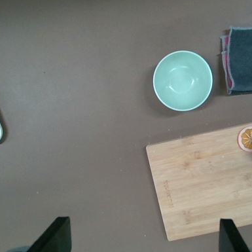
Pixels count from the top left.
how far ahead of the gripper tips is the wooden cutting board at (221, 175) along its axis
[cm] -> 40.7 centimeters ahead.
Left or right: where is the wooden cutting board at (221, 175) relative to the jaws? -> My answer: right.
